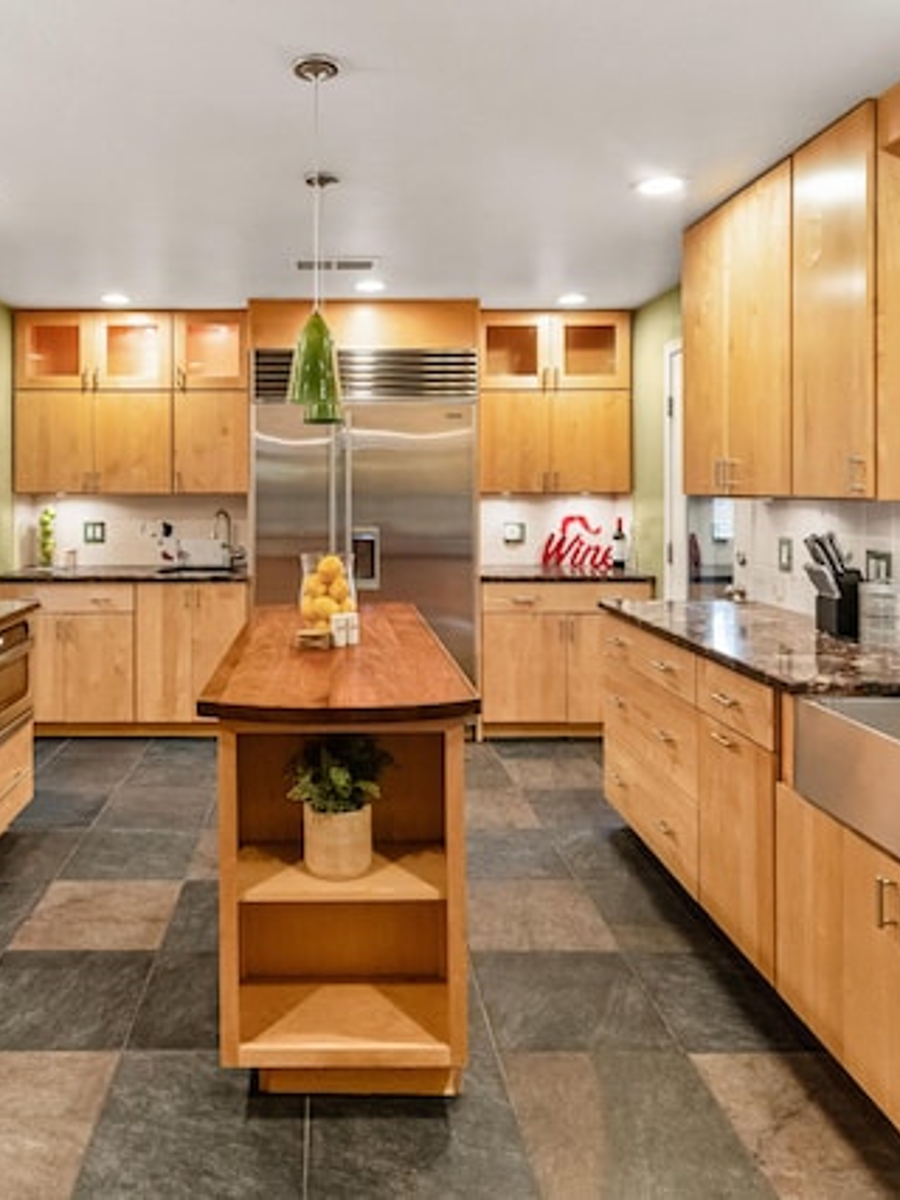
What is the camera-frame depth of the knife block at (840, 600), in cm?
307.4
